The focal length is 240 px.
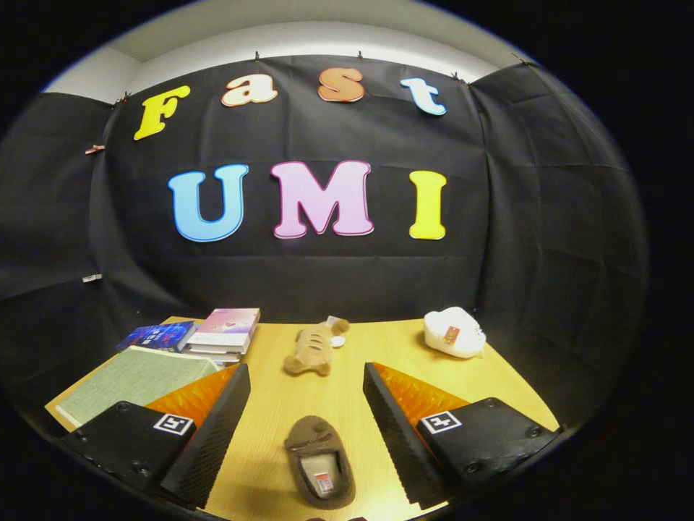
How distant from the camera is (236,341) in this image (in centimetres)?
47.1

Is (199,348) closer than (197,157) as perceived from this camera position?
Yes

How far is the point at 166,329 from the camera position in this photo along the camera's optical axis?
563 mm

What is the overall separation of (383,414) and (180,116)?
1178mm

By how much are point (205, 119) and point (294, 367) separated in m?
1.049

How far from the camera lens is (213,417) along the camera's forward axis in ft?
0.210

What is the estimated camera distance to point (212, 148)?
690mm

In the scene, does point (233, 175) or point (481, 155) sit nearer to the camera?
point (233, 175)

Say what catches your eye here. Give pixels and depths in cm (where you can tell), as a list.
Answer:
- brown slipper [319,463]
- grey-green storage box [134,377]
- white shoe [454,333]: 50.9 cm

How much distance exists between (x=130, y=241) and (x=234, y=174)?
0.584m

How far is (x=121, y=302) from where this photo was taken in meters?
0.702

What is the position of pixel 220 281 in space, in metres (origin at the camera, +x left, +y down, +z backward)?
(0.474, 0.087, -0.803)

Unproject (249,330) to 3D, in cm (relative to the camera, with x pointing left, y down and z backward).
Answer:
(24.1, 20.1, -53.2)

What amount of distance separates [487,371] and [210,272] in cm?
97.6

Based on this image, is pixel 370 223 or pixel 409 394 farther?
pixel 370 223

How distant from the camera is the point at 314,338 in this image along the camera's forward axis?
56.0 cm

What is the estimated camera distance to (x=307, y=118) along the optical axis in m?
0.729

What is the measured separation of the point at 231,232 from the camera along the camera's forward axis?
77.3 centimetres
